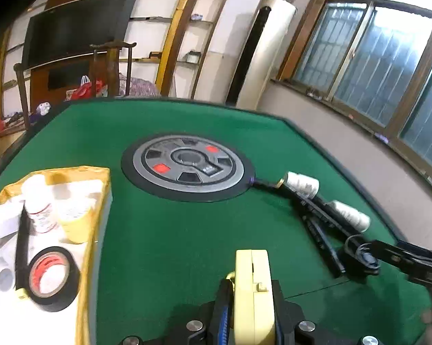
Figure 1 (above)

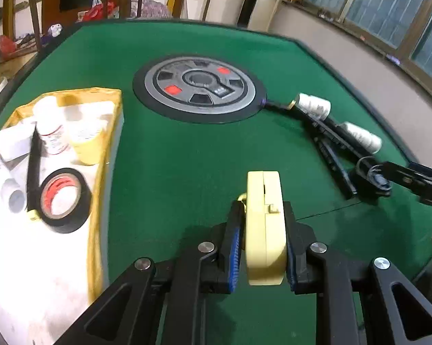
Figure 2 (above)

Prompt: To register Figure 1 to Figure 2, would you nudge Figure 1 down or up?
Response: up

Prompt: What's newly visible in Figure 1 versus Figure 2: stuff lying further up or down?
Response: up

